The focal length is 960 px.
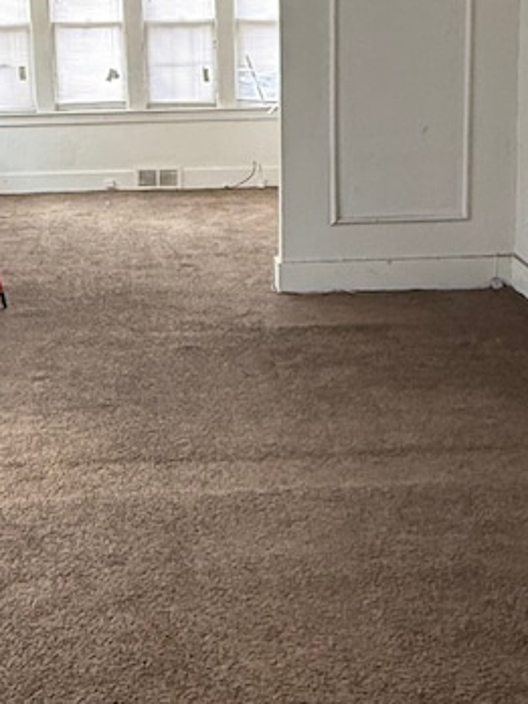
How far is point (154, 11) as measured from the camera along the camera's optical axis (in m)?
7.97

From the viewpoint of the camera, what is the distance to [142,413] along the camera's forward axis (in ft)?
12.6

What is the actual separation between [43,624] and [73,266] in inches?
142

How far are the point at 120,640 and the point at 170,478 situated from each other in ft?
2.78

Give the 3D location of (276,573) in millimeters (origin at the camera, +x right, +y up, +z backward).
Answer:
(27, -592, -2828)

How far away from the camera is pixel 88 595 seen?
2719 millimetres

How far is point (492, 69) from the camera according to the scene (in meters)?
5.10

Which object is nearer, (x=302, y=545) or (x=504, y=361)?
(x=302, y=545)

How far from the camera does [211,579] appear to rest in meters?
2.80

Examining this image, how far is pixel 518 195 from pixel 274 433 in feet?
7.93

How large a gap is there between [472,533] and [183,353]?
6.00ft

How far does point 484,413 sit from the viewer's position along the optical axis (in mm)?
3851

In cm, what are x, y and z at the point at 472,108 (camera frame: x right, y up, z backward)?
(114, 134, -516)

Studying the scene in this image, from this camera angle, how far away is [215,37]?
26.5ft

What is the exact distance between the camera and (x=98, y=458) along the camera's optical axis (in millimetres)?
3487

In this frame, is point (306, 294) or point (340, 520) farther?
point (306, 294)

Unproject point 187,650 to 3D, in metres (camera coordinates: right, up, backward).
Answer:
(-0.19, -0.71, -2.52)

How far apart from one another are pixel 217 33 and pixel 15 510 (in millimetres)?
5935

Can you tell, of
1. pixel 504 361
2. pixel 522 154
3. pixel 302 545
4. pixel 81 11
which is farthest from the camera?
pixel 81 11

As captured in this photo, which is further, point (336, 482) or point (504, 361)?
point (504, 361)

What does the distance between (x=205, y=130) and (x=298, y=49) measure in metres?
3.38

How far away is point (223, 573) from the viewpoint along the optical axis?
111 inches

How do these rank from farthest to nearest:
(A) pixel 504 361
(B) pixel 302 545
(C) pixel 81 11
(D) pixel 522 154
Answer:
(C) pixel 81 11, (D) pixel 522 154, (A) pixel 504 361, (B) pixel 302 545
